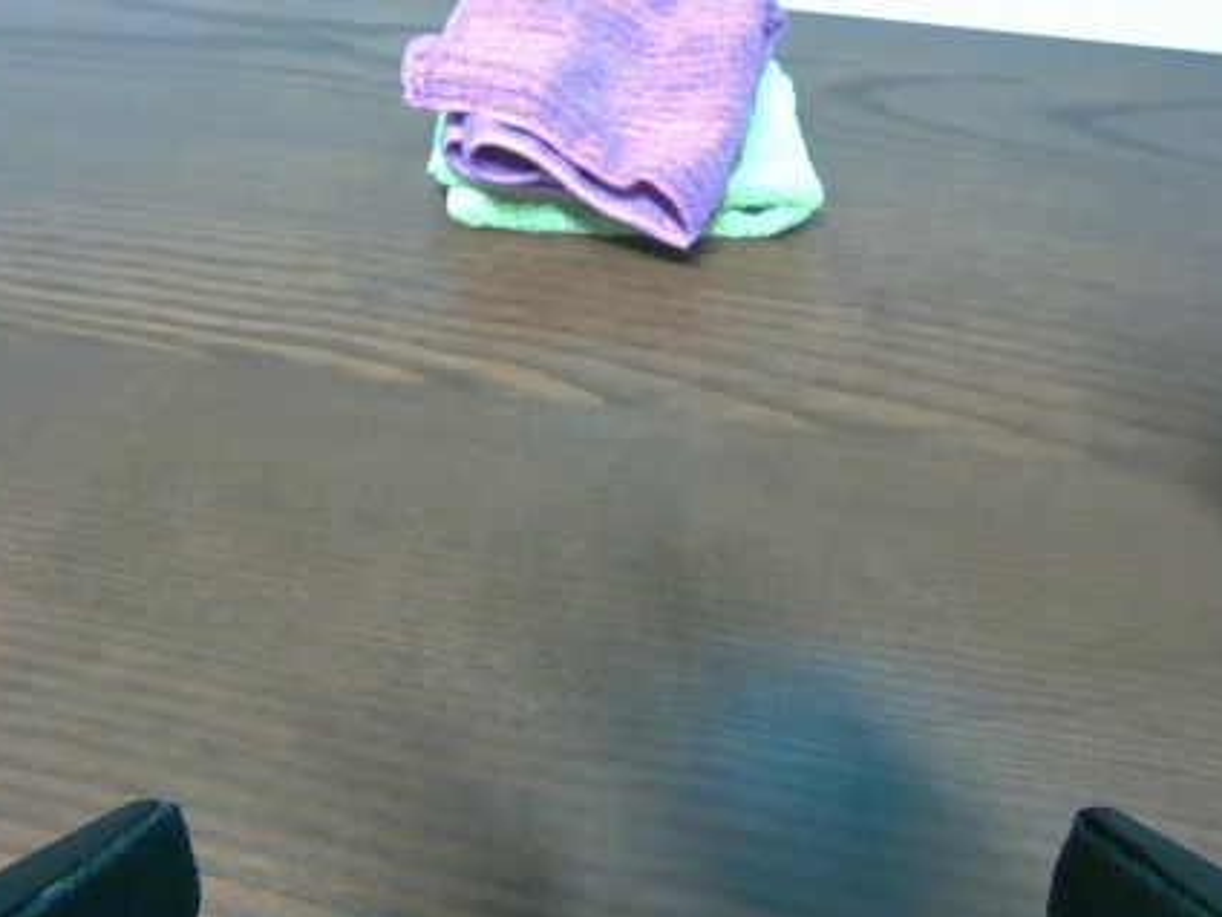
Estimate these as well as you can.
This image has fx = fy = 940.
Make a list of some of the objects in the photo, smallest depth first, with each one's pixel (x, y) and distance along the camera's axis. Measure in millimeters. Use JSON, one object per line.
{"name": "purple towel", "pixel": [641, 111], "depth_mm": 361}
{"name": "light green towel", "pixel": [773, 185], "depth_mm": 369}

